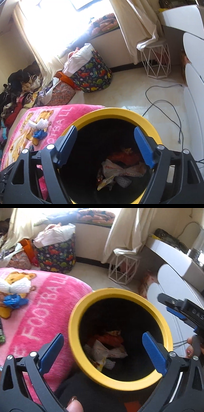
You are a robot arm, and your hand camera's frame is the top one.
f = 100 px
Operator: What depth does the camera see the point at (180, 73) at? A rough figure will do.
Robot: 84 centimetres
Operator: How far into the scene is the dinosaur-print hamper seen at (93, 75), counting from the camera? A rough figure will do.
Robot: 116 centimetres
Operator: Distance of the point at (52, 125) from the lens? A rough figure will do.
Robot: 37 centimetres
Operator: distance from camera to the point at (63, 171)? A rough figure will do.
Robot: 19 centimetres
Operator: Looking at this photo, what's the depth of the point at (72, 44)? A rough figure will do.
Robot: 128 centimetres
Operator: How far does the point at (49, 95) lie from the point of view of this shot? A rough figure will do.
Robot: 130 centimetres
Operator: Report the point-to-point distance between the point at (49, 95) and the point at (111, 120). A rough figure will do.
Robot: 134 centimetres
